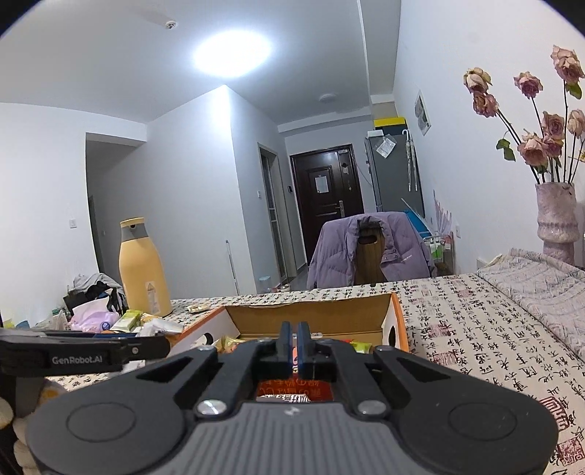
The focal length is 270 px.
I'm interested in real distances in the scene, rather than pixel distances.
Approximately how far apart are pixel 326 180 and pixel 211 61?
305.4 centimetres

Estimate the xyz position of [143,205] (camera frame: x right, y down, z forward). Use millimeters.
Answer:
(-2041, -799, 3247)

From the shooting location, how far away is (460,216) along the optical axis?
1.627m

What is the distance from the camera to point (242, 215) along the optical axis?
2.947 m

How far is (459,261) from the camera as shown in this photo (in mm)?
1749

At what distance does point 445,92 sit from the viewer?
127.1 cm

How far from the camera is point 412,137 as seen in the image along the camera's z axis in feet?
8.603

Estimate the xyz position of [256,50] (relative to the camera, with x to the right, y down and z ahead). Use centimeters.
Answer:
(-37.5, -218.2, 213.5)

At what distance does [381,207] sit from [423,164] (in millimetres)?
752

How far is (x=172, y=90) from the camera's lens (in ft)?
8.183

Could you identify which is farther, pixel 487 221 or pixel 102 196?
pixel 102 196

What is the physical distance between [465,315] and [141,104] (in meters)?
3.709

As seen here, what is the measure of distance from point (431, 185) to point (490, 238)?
1.320 metres

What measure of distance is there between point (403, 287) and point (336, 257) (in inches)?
25.12

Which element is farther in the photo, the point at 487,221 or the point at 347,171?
the point at 347,171

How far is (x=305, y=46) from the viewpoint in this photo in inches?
85.19

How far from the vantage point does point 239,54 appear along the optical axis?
2.140m

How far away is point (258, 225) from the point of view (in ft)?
10.983

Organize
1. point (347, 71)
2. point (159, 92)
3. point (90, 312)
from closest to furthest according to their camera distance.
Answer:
point (90, 312) < point (159, 92) < point (347, 71)

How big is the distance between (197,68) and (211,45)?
418 mm

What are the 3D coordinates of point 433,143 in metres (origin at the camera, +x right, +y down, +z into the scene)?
(1.172, -1.015, 1.908)

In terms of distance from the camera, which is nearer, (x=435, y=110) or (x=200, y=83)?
(x=435, y=110)

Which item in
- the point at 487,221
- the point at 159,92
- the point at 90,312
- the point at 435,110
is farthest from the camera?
the point at 159,92
